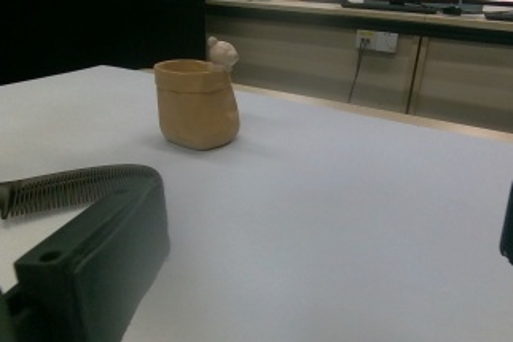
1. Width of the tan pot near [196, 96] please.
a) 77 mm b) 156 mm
a) 77 mm
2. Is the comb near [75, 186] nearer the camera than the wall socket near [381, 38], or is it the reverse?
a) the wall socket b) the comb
b) the comb
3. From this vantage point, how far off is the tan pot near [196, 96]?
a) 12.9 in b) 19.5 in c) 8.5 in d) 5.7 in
a) 12.9 in
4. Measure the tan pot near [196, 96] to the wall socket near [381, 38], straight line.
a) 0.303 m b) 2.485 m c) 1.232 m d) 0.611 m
c) 1.232 m
